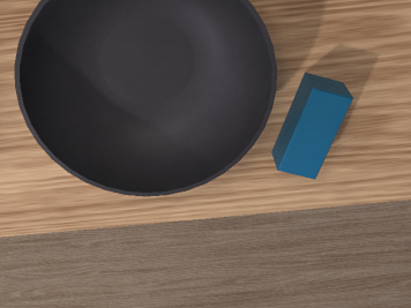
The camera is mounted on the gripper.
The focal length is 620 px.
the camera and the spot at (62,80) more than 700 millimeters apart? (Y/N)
N
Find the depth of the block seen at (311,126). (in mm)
Roughly 401 millimeters.
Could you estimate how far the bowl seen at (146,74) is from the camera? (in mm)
Approximately 400 millimeters.
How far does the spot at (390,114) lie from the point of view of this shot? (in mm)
I'd say 432 millimeters.
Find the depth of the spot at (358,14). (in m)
It's 0.395 meters away.
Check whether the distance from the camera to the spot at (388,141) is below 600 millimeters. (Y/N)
Y
